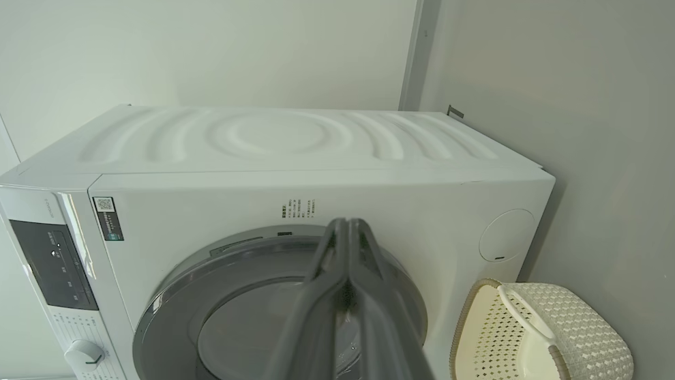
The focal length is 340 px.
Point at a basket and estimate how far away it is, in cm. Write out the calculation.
Pixel: (522, 313)
Endpoints: (450, 361), (632, 361)
Apparent size = 632 - 450 = 182 px
Real size ≈ 27.4 cm
Depth = focal length * real size / apparent size = 340 * 27.4 / 182 = 51.2 cm
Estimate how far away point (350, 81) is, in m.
0.916
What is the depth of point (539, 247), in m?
0.613
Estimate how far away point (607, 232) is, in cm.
49.2
